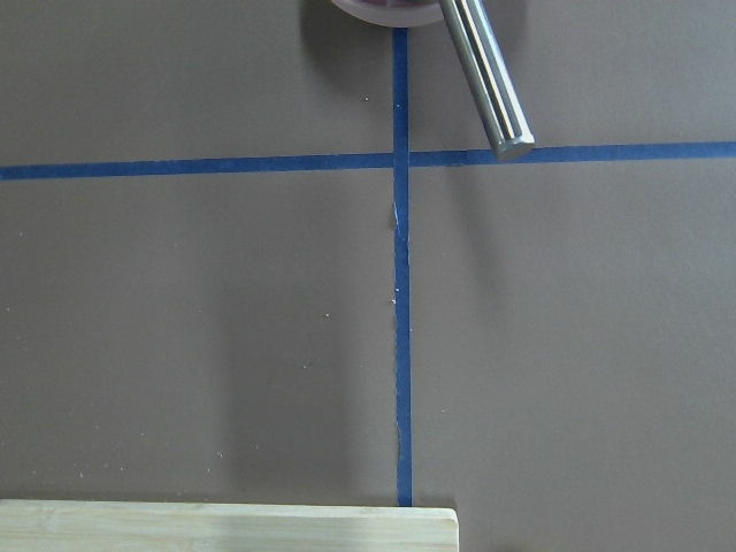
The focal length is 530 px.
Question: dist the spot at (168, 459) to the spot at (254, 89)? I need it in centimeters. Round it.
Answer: Just about 27 centimeters.

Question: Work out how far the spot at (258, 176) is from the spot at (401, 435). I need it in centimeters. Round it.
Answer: They're about 20 centimeters apart.

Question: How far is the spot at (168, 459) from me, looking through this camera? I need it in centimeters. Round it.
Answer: Depth: 38 centimeters.

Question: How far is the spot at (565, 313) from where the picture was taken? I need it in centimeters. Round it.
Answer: I'd estimate 35 centimeters.

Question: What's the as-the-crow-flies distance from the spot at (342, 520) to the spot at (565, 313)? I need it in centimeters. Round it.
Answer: Around 20 centimeters, point to point.

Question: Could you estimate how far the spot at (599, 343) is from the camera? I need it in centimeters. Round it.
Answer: 35 centimeters.

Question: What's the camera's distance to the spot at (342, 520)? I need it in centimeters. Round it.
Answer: Around 35 centimeters.

